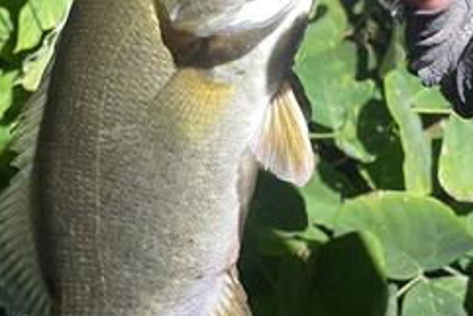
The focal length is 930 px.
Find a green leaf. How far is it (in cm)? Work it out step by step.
Pixel: (407, 230)
Opposite edges: (342, 209), (468, 250)
Size in the image = sqrt((468 - 342)^2 + (250 - 209)^2) = 133 px
Actual size ≈ 7.5 cm
Distance from the camera = focal length * actual size / size in the image = 930 * 7.5 / 133 = 52.4 cm
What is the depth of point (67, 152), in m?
0.408
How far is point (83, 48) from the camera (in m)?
0.399
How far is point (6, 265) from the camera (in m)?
0.435
